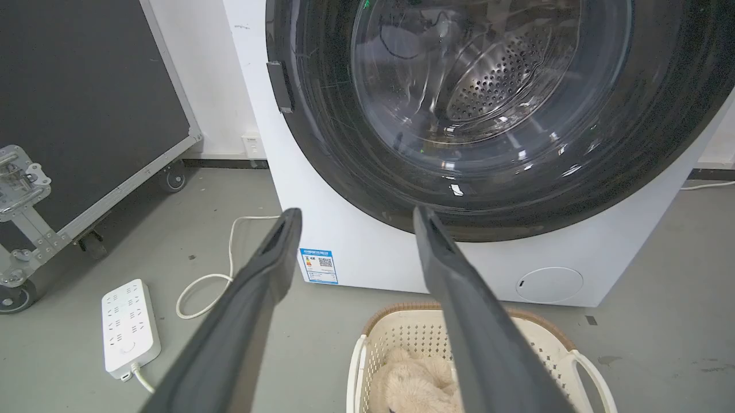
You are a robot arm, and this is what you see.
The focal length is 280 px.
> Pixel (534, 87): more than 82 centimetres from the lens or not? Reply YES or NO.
NO
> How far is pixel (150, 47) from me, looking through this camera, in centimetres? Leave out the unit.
86.1
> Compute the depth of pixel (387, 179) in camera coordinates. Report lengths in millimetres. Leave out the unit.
401
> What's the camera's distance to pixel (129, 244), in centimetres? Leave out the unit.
85.0
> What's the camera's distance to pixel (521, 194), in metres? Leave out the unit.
0.364
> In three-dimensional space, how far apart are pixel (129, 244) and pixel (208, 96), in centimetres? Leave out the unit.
56.2
